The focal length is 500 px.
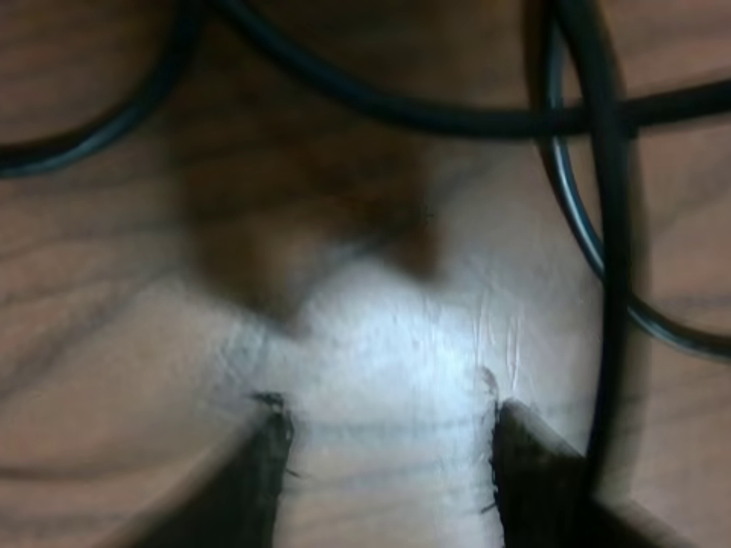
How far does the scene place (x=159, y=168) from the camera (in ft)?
0.356

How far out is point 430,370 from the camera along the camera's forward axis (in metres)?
0.130

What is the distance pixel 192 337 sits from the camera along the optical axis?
12.4 centimetres

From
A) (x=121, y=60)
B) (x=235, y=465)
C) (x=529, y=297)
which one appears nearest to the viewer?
(x=235, y=465)

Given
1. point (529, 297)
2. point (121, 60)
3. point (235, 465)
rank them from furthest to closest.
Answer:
1. point (529, 297)
2. point (121, 60)
3. point (235, 465)

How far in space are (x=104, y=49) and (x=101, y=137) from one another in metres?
0.018

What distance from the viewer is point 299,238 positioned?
0.115 meters

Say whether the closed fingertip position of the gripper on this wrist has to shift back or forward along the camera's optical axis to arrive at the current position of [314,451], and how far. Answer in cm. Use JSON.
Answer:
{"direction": "forward", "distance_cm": 4.4}

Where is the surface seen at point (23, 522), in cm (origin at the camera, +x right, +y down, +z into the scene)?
(-9.9, 7.2, 14.5)

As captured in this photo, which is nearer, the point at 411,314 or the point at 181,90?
the point at 181,90

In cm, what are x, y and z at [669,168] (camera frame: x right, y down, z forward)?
(7.1, -2.5, 11.2)

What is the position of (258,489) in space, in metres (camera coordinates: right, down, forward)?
(-0.015, 0.031, 0.071)

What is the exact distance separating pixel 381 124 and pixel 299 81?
0.019 m

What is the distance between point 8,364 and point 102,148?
63mm

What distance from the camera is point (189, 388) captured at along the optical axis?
0.130m

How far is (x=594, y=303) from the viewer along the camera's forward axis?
4.90 inches

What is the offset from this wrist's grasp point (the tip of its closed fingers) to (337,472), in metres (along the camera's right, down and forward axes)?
(-0.010, 0.023, 0.047)

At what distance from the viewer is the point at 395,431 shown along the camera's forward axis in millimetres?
137

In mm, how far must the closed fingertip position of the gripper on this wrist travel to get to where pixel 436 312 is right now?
41

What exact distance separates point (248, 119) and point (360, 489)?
0.106 metres

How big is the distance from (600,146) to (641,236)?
0.026m

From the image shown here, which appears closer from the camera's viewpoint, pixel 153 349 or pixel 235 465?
pixel 235 465

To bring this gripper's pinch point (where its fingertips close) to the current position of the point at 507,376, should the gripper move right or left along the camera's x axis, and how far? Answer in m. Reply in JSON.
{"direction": "right", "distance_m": 0.036}

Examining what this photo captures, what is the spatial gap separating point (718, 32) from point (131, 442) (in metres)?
0.172

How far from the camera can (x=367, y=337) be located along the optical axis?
0.126 meters

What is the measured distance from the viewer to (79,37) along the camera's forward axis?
98mm
